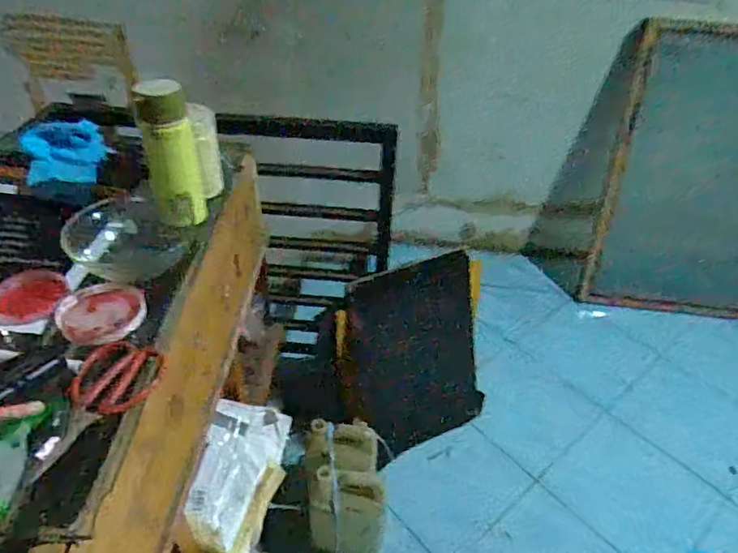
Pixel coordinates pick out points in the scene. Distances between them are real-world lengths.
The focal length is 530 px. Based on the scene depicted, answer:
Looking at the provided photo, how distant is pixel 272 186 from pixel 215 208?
517 mm

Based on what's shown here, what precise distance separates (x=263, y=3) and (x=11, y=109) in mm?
584

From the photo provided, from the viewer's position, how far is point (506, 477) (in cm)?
152.2

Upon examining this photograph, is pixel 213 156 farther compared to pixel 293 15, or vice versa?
pixel 293 15

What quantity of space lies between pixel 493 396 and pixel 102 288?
1256mm

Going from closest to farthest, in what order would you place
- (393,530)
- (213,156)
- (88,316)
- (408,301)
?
(88,316)
(213,156)
(393,530)
(408,301)

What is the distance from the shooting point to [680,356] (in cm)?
138.9

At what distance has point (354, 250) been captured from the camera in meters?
1.45

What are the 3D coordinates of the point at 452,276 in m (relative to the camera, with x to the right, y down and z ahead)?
(0.248, -0.001, 1.574)

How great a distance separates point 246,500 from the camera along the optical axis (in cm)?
104.9

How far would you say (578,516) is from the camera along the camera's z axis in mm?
1445

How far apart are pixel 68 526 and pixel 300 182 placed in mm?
1007

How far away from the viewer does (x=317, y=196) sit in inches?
54.90

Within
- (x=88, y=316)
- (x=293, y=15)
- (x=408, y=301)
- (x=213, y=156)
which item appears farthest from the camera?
(x=408, y=301)

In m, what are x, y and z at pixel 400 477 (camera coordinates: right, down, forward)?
(0.084, 0.543, 1.435)

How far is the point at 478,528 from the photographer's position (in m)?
1.41

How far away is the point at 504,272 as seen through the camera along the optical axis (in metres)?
1.62

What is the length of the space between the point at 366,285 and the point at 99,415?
1003 mm

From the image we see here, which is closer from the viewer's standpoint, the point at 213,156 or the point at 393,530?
the point at 213,156

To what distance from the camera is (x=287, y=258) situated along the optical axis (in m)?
1.48

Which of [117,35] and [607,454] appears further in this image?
[607,454]

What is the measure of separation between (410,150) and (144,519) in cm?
111.5

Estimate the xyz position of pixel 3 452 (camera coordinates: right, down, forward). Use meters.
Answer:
(-0.348, 0.168, 0.506)
